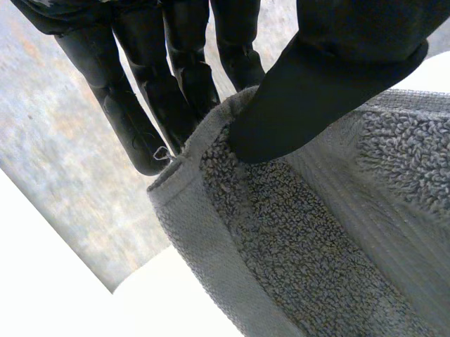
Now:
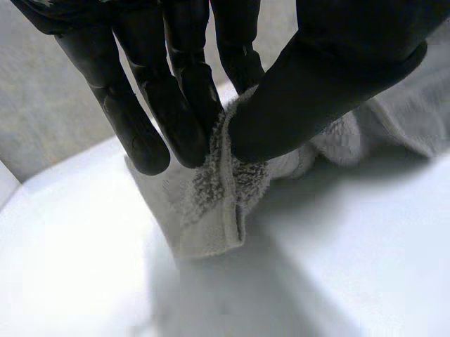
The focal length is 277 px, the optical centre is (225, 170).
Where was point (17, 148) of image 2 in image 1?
[106, 262]
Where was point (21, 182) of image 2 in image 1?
[111, 292]
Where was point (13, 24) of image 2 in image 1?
[102, 167]
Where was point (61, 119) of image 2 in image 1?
[139, 231]
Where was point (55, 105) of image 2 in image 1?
[133, 221]
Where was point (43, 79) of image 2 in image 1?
[123, 203]
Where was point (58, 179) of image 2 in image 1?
[145, 287]
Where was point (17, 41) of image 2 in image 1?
[105, 179]
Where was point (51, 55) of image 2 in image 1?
[129, 183]
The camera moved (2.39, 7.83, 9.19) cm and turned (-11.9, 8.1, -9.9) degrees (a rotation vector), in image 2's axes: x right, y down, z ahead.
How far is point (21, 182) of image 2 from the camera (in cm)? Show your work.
Same point in image 1: (111, 292)
Lens distortion: small
Corrected for the turn = (111, 292) rotated by (11.9, -8.1, 9.9) degrees = (56, 210)
Parallax in x = 56 - 21 = 35 px
Pixels from centre = 56 - 225 = -169 px
Depth = (focal length × move right - pixels from centre × move ahead) / parallax = (277 × 2.39 - (-169) × 9.19) / 35 = (662.03 - (-1553.11)) / 35 = 2215.14 / 35 = 63.3 cm
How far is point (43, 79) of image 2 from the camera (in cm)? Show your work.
Same point in image 1: (123, 203)
Lens distortion: small
Corrected for the turn = (123, 203) rotated by (11.9, -8.1, 9.9) degrees = (76, 123)
Parallax in y = 123 - 79 = 44 px
Pixels from centre = 123 - 170 = -47 px
Depth = (focal length × move down - pixels from centre × move ahead) / parallax = (277 × 7.83 - (-47) × 9.19) / 44 = (2168.91 - (-431.93)) / 44 = 2600.84 / 44 = 59.1 cm
